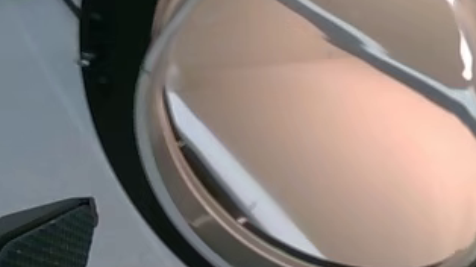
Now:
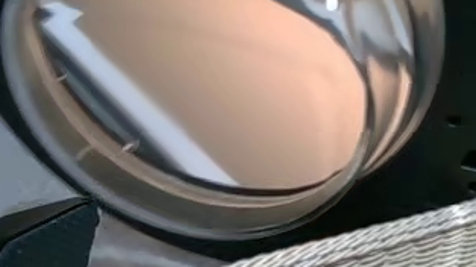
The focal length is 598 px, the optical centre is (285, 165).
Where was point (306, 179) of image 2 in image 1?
[421, 261]
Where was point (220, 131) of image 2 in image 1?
[336, 201]
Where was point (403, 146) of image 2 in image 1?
out of view
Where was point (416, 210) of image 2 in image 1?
out of view
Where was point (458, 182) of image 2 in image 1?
out of view
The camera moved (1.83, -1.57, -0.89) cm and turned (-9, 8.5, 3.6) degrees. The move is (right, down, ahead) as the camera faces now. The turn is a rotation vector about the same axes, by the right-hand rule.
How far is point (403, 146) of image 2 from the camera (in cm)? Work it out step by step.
Same point in image 1: out of view, so can't triangulate
Estimated depth ≈ 42.9 cm
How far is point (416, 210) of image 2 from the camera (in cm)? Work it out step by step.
Same point in image 1: out of view, so can't triangulate
Estimated depth ≈ 46.7 cm
